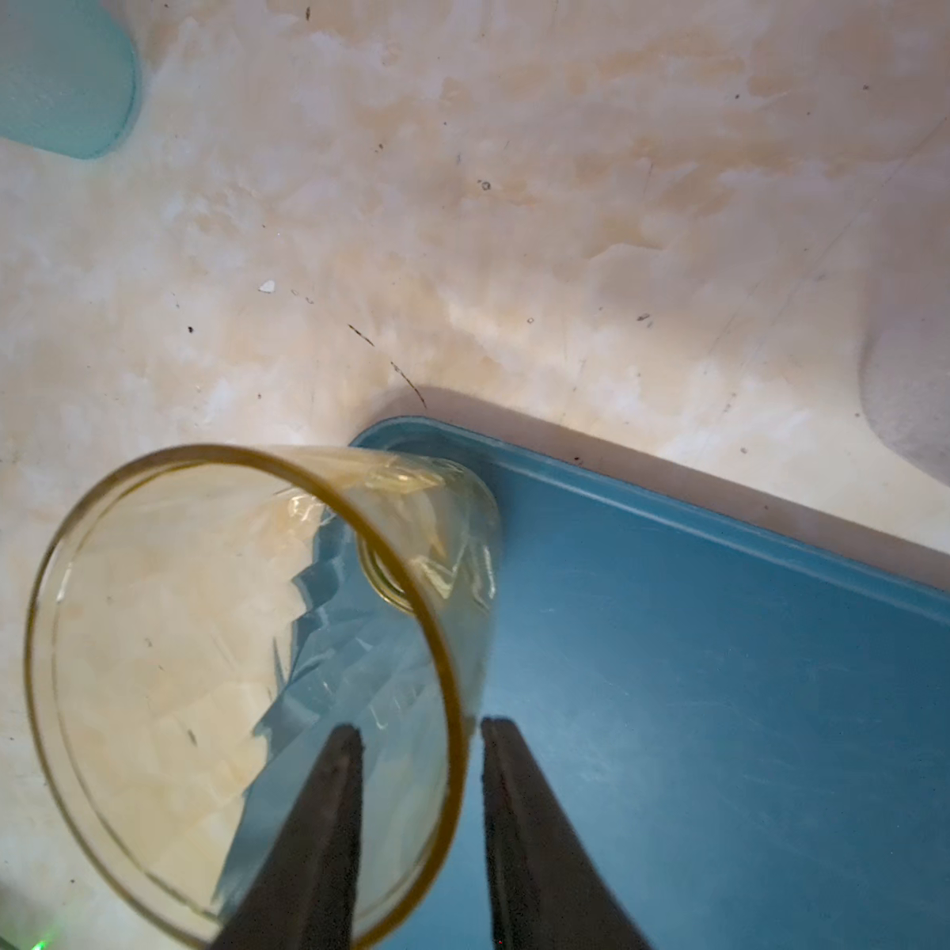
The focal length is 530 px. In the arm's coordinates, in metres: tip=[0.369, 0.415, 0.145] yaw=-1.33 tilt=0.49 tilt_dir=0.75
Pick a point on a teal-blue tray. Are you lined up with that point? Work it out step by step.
Teal-blue tray: at (837, 760)
Where the gripper would land: (498, 588)
Gap right in the image ≈ 0.122 m
Gap up in the image ≈ -0.052 m
Image right, in the arm's axes = (cos(yaw), sin(yaw)) = (cos(-1.33), sin(-1.33)) = (0.238, -0.971)
Image up, in the arm's axes = (-sin(yaw), cos(yaw)) = (0.971, 0.238)
Move = gap right × image right + gap up × image up = 0.122 × (0.238, -0.971) + (-0.052) × (0.971, 0.238) = (-0.021, -0.131) m
Target = tip + move = (0.369, 0.415) + (-0.021, -0.131) = (0.348, 0.284) m
Distance to move = √((-0.021)² + (-0.131)²) = 0.133 m
Lined up (within 0.02 m)? 0.133 ≥ 0.02, so no
